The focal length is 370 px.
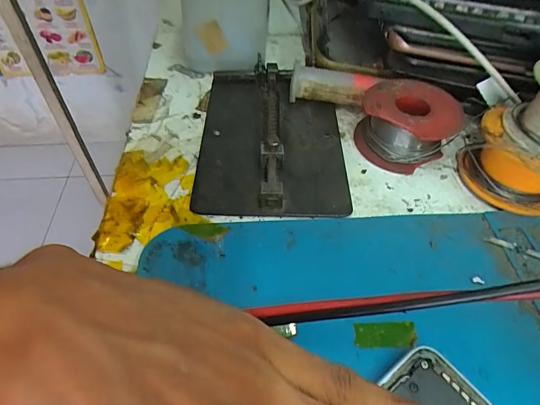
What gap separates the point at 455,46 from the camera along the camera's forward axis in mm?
206

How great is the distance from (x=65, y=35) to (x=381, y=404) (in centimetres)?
160.3

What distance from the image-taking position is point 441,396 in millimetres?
124

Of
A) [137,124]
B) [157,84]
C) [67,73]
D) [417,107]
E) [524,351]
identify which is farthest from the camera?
[67,73]

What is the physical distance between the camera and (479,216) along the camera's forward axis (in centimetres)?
18.4

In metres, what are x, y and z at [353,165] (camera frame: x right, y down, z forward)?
(0.045, -0.020, 0.201)

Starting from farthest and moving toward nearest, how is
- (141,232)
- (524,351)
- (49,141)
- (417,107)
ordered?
(49,141)
(417,107)
(141,232)
(524,351)

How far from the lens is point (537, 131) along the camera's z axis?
0.568 feet

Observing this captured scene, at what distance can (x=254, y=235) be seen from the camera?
168 mm

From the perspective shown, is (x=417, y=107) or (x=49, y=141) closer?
(x=417, y=107)

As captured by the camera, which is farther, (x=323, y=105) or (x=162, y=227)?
(x=323, y=105)

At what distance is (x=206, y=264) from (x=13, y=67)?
65.02 inches

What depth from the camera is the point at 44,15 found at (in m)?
1.315

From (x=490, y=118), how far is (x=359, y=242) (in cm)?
9.4

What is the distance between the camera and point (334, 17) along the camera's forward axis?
0.818ft

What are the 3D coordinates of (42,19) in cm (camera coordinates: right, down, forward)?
(-81.2, -65.5, 132.7)

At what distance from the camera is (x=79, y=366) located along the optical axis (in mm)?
90

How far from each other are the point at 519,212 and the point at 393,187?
0.061m

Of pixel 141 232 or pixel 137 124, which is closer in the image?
pixel 141 232

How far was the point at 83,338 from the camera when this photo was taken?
0.310 ft

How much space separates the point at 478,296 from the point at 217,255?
0.100 metres

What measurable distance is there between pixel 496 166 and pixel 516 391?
10.2 cm

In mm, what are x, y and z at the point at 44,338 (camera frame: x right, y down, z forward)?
(-57, 34, 93)
